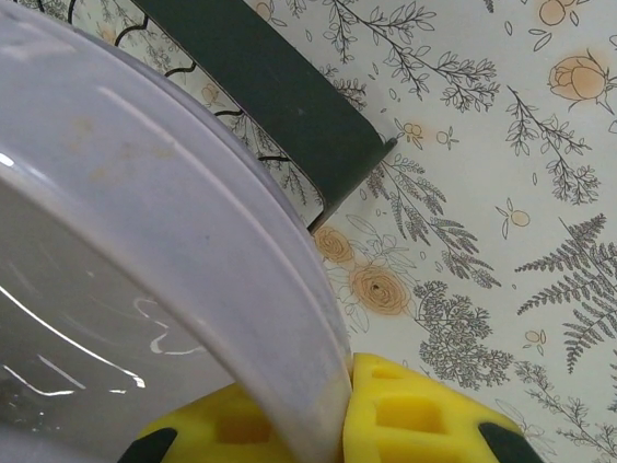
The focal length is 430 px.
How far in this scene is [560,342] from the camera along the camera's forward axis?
0.219 metres

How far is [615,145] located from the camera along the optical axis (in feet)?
0.520

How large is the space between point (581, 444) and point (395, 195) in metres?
0.186

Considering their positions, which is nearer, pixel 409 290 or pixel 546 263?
pixel 546 263

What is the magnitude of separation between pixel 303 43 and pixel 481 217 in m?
0.122

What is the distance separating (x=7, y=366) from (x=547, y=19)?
0.221 metres

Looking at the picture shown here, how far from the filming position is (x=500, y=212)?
0.653ft

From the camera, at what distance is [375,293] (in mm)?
276

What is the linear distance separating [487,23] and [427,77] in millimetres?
32

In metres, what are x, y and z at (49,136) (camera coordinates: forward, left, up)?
(0.053, 0.032, 0.012)

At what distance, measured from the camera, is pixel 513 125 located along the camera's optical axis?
0.574ft

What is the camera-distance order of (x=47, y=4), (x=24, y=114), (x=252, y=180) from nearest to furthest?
(x=24, y=114) → (x=252, y=180) → (x=47, y=4)

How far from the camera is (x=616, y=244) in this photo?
178mm

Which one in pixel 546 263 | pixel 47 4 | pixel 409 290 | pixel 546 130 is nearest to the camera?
pixel 546 130

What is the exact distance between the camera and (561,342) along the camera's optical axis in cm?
21.8

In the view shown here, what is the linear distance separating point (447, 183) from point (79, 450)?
0.186m

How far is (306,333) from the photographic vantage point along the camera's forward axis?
0.070 meters

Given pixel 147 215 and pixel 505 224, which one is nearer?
pixel 147 215

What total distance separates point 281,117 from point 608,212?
0.460 ft

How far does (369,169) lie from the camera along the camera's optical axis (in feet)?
0.586

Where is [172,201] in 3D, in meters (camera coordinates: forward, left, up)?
(0.059, 0.019, 0.004)

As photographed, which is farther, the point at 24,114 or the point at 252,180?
the point at 252,180

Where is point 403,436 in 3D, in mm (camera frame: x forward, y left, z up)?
(61, -14, -29)
